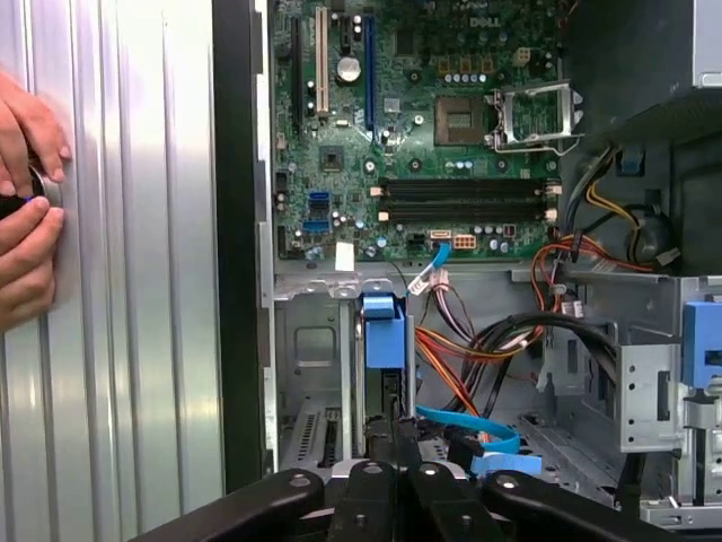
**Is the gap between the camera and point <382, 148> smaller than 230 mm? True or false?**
False.

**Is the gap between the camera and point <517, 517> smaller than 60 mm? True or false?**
False.

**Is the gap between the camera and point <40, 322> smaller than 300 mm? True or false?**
False.

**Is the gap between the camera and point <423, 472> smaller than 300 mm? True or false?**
True.

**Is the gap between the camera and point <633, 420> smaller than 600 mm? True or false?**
True.

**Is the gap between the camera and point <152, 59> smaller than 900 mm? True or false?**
True.

